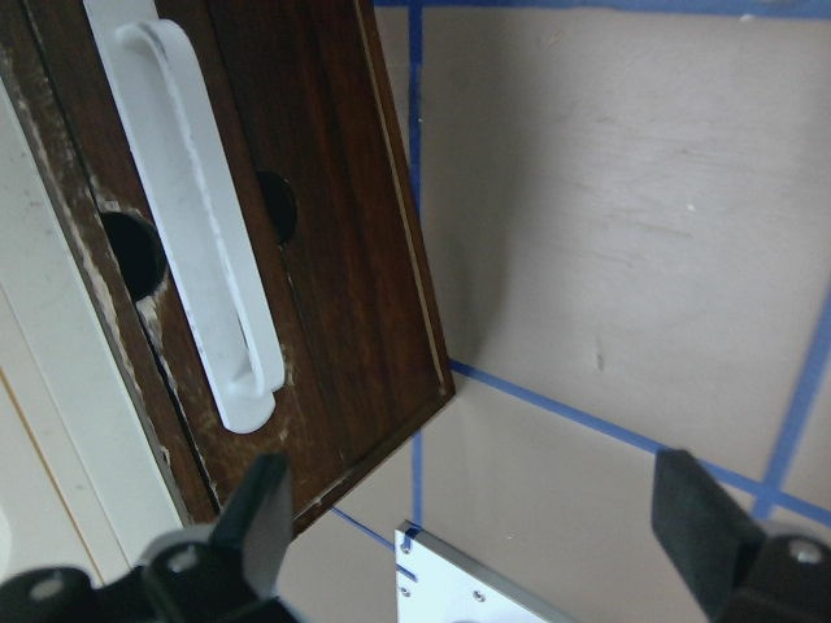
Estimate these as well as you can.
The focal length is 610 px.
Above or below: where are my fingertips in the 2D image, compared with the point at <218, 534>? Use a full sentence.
In the 2D image, the fingertips are above the point at <218, 534>.
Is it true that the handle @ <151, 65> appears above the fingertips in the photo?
Yes.
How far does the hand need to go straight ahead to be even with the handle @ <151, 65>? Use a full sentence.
The fingertips would come level with the handle @ <151, 65> after a forward move of 10.2 cm.
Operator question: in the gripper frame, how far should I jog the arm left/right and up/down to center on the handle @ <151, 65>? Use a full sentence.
To center the handle @ <151, 65> on the tool axis, the gripper moves 12.2 cm to the left and 11.5 cm up.
